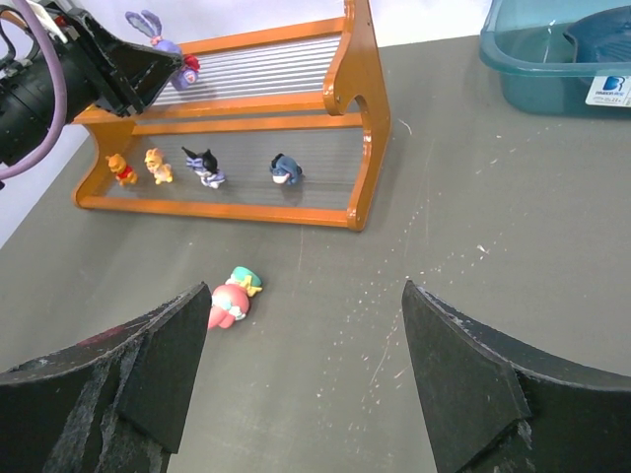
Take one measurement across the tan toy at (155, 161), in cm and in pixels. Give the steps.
True size ≈ 5.4 cm
Edge pixels: (148, 150), (168, 182)
Size in the image = √((168 - 148)² + (182 - 150)²) = 38 px
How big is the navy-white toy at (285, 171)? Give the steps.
True size ≈ 3.8 cm
Edge pixels: (281, 184), (290, 157)
Size in the image = √((290 - 281)² + (184 - 157)²) = 28 px
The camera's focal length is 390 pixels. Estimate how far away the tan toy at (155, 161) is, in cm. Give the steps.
Distance = focal length · true size / size in the image = 390 · 5.4 / 38 = 55.4 cm
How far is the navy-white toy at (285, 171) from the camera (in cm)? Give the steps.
Distance = focal length · true size / size in the image = 390 · 3.8 / 28 = 52.9 cm
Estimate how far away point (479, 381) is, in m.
0.083
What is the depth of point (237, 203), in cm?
53.6
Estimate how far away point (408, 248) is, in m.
0.424
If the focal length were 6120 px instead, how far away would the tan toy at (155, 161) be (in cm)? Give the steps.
Distance = focal length · true size / size in the image = 6120 · 5.4 / 38 = 869.7 cm
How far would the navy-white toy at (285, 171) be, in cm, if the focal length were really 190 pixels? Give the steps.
Distance = focal length · true size / size in the image = 190 · 3.8 / 28 = 25.8 cm
